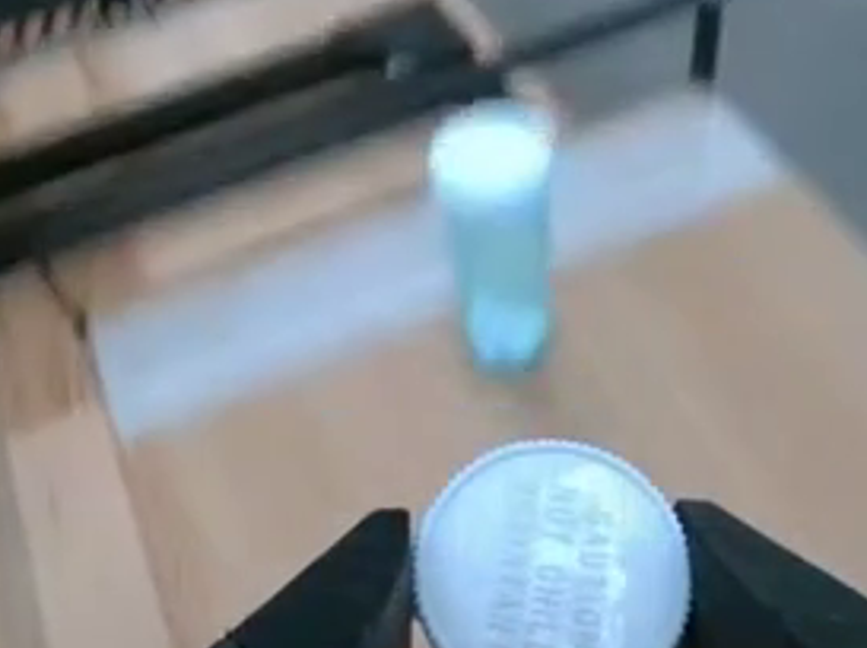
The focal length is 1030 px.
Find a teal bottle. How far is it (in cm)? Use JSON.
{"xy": [490, 230], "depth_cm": 22.0}
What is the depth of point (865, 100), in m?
1.88
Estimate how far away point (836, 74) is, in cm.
193.4
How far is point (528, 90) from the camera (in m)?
0.56
